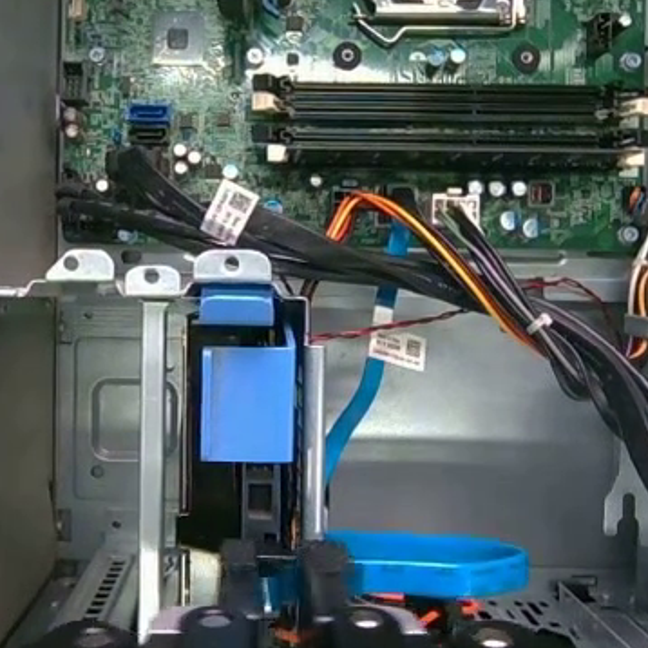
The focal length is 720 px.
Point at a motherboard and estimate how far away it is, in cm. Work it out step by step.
Pixel: (308, 26)
Edges: (64, 39), (645, 54)
Span in pixels = √((645 - 64)² + (54 - 39)²) = 581 px
Physical span ≈ 24.7 cm
Depth = focal length × physical span / span in pixels = 720 × 24.7 / 581 = 30.6 cm
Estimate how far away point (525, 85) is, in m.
0.296
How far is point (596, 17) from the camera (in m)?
0.293
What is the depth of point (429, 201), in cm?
28.3
